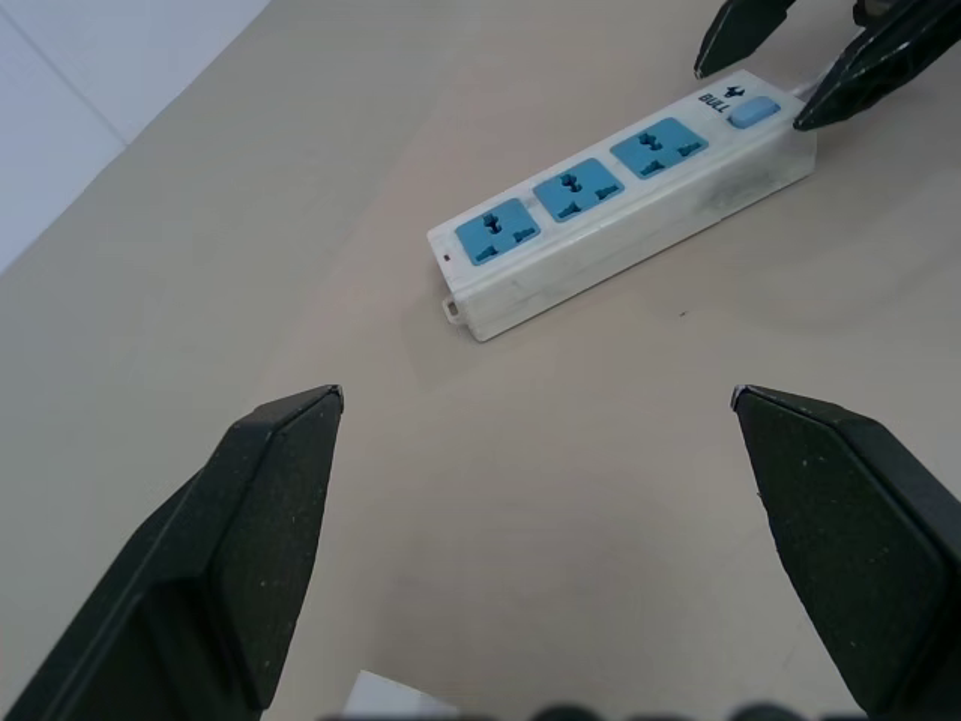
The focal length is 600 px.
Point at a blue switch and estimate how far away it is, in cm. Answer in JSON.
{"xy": [759, 108], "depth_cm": 25.0}
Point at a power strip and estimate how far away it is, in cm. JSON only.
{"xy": [688, 165], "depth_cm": 24.9}
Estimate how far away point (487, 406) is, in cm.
25.2
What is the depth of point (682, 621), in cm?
17.8
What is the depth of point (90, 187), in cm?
53.2
